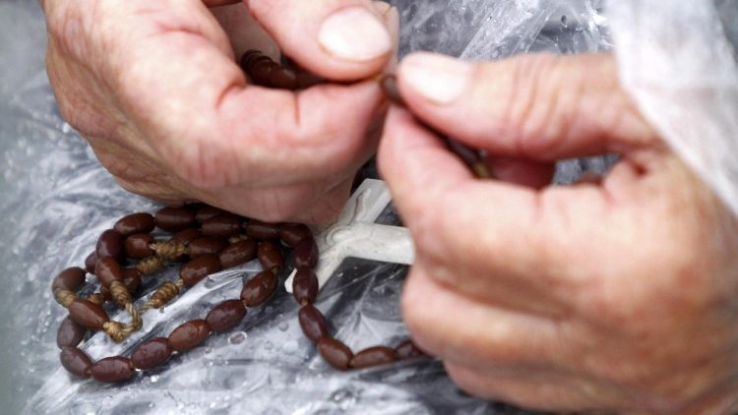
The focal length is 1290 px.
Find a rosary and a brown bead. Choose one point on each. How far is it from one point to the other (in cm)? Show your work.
Rosary: pixel (202, 260), depth: about 30.9 cm
Brown bead: pixel (373, 357), depth: about 27.7 cm
Difference across the image: about 4.5 cm
Depth difference = 30.9 - 27.7 = 3.2 cm
Straight-line distance = sqrt(difference across the image^2 + depth difference^2) = sqrt(4.5^2 + 3.2^2) = 5.5 cm
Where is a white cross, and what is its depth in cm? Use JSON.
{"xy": [360, 234], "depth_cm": 30.2}
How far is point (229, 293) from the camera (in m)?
0.306
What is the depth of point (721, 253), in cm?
22.2
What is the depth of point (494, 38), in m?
0.313
